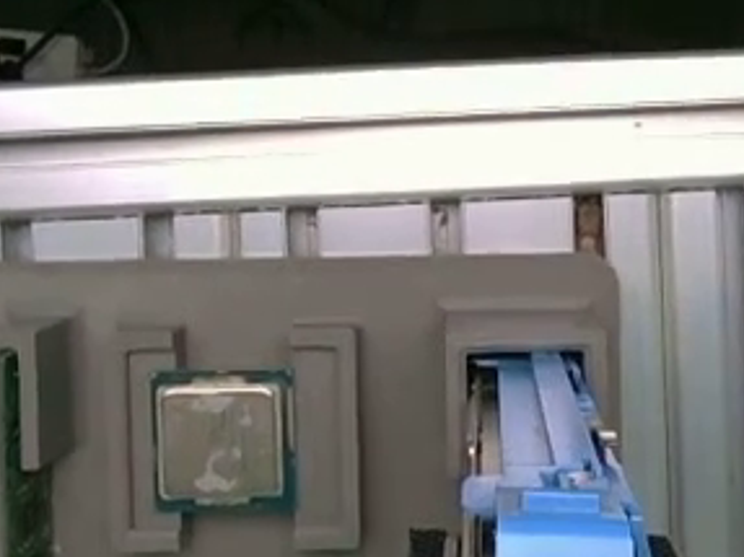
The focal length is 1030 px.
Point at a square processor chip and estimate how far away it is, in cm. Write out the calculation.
Location: (226, 441)
Edge pixels: (151, 442), (291, 438)
Span in the image = √((291 - 151)² + (442 - 438)²) = 140 px
True span ≈ 3.7 cm
Depth = focal length · true span / span in the image = 1030 · 3.7 / 140 = 27.2 cm
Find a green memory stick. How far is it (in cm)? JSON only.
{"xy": [32, 553], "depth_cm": 27.4}
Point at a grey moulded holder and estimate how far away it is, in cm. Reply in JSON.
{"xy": [356, 317], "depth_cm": 28.0}
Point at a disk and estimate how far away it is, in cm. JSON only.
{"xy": [550, 452], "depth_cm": 16.9}
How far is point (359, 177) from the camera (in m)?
0.288
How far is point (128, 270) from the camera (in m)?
0.280
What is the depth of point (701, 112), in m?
0.290
